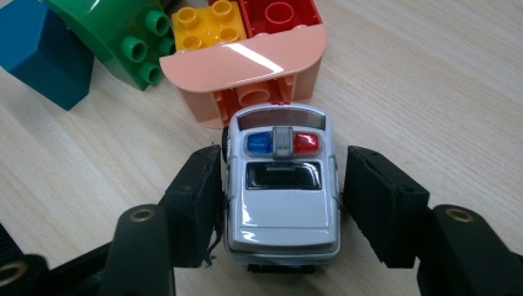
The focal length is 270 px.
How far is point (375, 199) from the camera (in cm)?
7.5
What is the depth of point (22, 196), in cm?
11.6
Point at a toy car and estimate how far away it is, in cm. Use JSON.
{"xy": [281, 191], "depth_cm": 7.7}
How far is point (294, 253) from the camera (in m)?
0.07
